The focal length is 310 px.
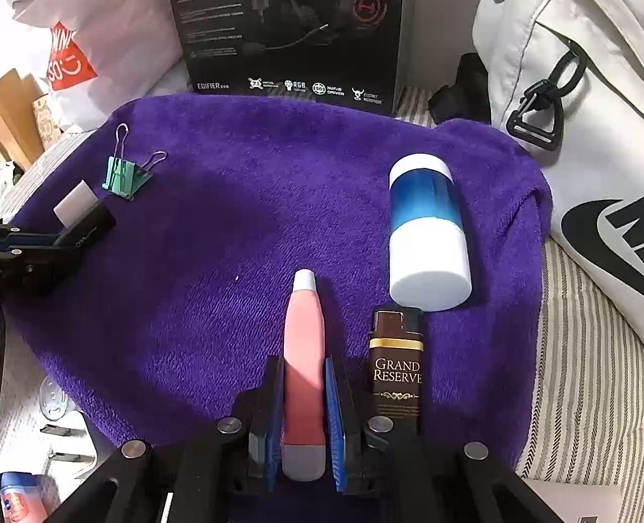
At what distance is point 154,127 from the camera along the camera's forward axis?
8.87 inches

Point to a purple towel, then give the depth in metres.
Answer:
(208, 256), 0.159 metres

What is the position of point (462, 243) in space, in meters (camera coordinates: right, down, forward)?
(0.059, -0.008, 0.121)

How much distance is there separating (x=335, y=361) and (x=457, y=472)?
60 mm

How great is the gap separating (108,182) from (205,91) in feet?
0.488

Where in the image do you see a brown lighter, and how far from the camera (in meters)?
[397,367], 0.115 meters

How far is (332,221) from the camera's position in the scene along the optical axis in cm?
16.9

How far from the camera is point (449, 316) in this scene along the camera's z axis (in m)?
0.136

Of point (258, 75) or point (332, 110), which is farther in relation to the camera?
point (258, 75)

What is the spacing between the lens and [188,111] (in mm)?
215

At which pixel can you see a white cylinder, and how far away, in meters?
[74, 205], 0.161 meters

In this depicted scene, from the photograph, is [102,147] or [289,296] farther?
[102,147]

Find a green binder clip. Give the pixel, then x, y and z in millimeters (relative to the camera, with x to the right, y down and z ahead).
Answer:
(124, 177), at (-141, -64, 187)

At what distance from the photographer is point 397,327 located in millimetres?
124

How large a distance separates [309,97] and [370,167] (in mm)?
118

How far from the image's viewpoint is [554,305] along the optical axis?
0.471ft

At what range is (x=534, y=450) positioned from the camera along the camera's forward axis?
10.0cm

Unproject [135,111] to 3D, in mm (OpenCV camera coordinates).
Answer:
(-168, -143, 225)

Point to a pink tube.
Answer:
(304, 327)

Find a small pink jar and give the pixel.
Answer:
(20, 504)

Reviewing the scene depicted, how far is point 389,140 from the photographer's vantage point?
6.98 inches

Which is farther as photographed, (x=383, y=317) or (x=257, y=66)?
(x=257, y=66)

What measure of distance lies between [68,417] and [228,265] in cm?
12.8
